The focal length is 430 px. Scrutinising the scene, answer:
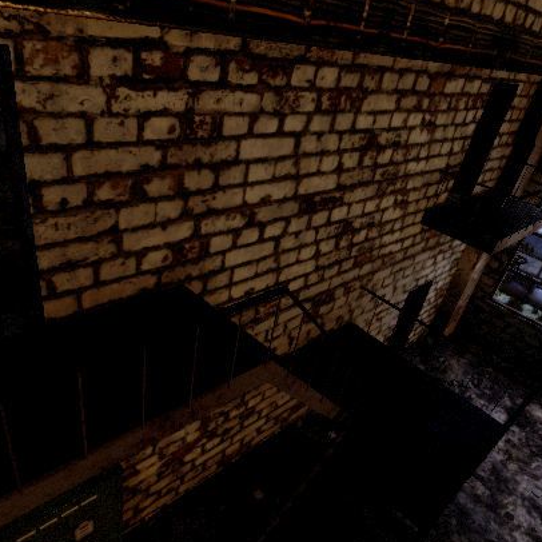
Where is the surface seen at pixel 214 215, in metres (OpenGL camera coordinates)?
(-0.62, 0.58, -4.50)

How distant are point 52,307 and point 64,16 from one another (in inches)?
88.8

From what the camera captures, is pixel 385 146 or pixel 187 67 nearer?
pixel 187 67

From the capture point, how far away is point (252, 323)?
5.98 meters

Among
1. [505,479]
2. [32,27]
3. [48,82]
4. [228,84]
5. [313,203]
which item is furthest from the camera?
[505,479]

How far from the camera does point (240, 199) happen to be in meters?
4.67

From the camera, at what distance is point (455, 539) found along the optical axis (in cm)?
722

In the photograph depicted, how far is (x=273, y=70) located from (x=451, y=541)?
7707 millimetres

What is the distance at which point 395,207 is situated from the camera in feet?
24.0

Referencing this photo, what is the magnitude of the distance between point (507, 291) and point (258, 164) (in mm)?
12718

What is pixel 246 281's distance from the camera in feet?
17.8

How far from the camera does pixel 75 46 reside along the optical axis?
9.41ft

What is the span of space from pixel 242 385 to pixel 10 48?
2.96m

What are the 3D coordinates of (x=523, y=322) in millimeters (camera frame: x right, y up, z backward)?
(6392, -1330, -11266)

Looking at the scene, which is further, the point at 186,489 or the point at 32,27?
the point at 186,489

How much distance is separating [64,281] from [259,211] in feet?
7.46

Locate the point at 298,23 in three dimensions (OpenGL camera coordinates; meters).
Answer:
(0.23, 2.26, -4.00)

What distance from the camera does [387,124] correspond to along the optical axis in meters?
5.97

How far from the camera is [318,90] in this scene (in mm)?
4712

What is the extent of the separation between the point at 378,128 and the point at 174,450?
5.36m

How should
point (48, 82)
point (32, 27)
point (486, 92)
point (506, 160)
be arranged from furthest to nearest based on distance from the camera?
point (506, 160)
point (486, 92)
point (48, 82)
point (32, 27)

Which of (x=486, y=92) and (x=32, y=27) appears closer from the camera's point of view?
(x=32, y=27)

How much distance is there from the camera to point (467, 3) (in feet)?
19.4
